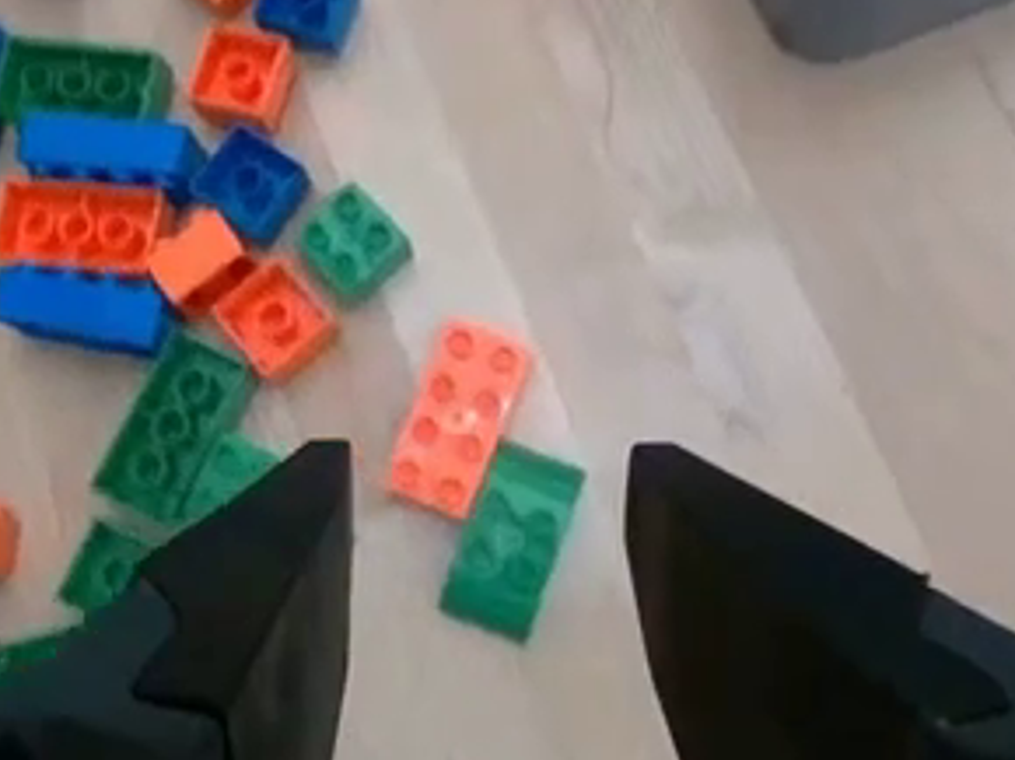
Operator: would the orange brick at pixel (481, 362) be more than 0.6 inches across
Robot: Yes.
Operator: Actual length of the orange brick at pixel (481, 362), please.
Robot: Approx. 2.5 inches.
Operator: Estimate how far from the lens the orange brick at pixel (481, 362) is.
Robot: Approx. 15.6 inches.
